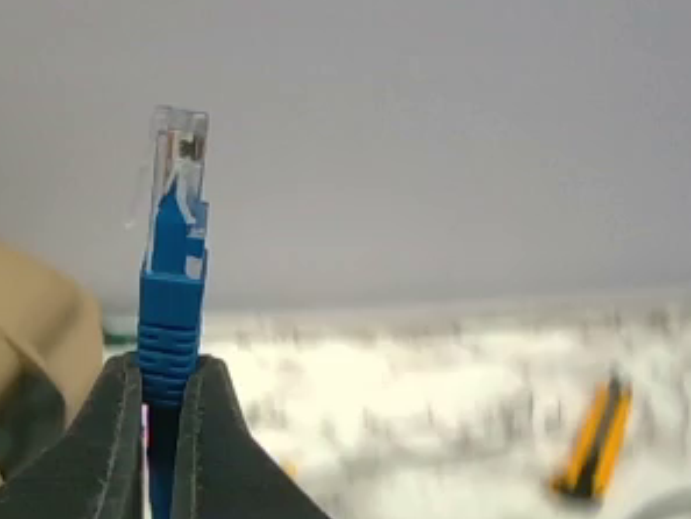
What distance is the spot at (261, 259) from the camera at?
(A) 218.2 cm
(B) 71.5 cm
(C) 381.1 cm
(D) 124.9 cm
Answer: (B) 71.5 cm
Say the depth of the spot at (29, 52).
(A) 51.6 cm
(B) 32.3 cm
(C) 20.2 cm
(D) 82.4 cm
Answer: (A) 51.6 cm
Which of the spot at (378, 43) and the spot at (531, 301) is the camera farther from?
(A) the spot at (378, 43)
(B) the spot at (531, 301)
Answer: (B) the spot at (531, 301)
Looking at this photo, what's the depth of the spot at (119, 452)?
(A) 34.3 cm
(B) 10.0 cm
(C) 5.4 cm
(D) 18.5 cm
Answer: (B) 10.0 cm
